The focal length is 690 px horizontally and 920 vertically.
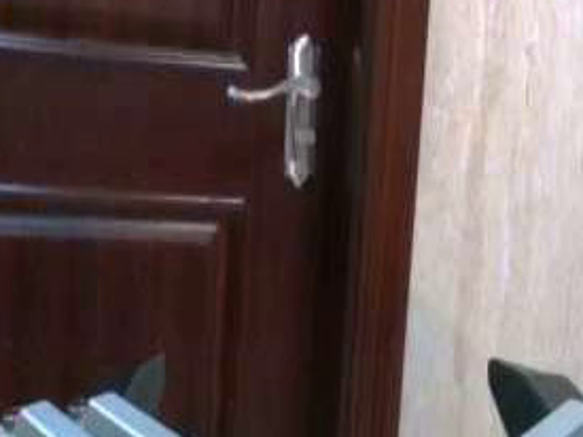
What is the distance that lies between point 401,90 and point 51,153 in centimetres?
42.5

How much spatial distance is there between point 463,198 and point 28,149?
532mm

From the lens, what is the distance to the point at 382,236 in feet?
2.667

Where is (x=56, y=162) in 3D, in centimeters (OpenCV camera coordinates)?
(-28.7, -5.3, 84.2)

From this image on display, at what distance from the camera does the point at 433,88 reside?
2.714ft

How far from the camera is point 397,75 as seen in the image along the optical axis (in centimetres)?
79.3

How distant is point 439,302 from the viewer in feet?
2.828

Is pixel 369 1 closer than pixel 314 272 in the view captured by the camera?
Yes

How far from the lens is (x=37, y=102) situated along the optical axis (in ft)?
2.719

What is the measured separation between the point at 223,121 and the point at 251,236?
4.62 inches

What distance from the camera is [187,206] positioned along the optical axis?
2.891ft

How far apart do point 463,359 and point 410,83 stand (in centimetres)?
27.3

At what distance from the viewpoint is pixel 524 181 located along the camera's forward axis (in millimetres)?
864

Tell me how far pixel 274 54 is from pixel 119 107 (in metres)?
0.200

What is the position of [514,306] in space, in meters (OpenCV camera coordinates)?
(0.282, 0.081, 0.882)

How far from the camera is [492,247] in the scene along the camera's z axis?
2.842ft

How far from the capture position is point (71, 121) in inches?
33.05

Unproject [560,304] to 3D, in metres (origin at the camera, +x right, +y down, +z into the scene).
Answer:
(0.346, 0.081, 0.894)

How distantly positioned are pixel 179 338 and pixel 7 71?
0.325m

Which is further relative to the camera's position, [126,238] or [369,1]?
[126,238]
